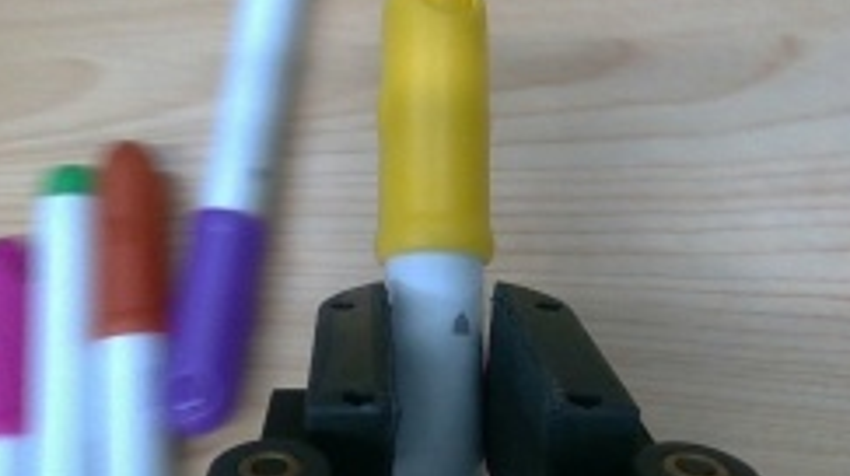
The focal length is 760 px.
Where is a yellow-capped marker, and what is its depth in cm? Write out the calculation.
Pixel: (431, 92)
Edge pixels: (379, 112), (487, 112)
Span in pixels = 487 - 379 = 108 px
Actual span ≈ 1.5 cm
Distance from the camera = focal length × actual span / span in pixels = 760 × 1.5 / 108 = 10.6 cm
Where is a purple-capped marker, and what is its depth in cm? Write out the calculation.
Pixel: (222, 271)
Edge pixels: (209, 159), (275, 170)
Span in pixels = √((275 - 209)² + (170 - 159)²) = 67 px
Actual span ≈ 1.4 cm
Distance from the camera = focal length × actual span / span in pixels = 760 × 1.4 / 67 = 15.9 cm
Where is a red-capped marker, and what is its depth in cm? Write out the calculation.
Pixel: (134, 474)
Edge pixels: (97, 364), (166, 362)
Span in pixels = √((166 - 97)² + (364 - 362)²) = 69 px
Actual span ≈ 1.5 cm
Distance from the camera = focal length × actual span / span in pixels = 760 × 1.5 / 69 = 16.5 cm
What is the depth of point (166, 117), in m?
0.189
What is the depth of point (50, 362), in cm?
16.5
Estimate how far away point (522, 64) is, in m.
0.171
